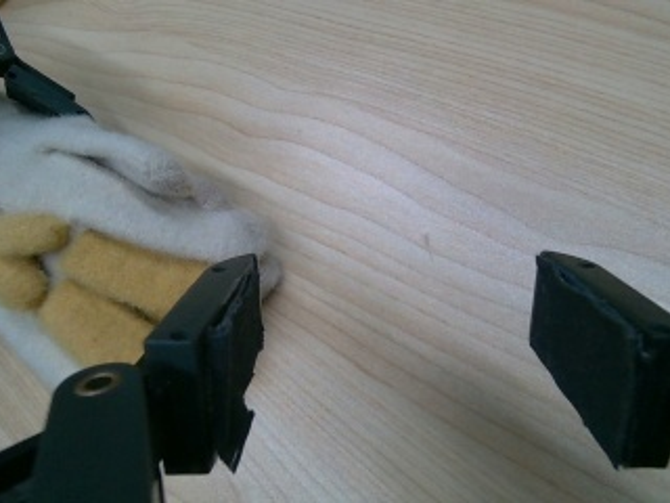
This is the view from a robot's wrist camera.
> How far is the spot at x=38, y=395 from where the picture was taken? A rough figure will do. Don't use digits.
Seven inches
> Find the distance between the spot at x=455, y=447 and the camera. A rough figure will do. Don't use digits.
Five inches
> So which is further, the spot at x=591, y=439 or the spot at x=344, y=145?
The spot at x=344, y=145
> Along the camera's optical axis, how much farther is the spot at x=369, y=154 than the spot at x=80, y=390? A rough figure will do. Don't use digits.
Five inches
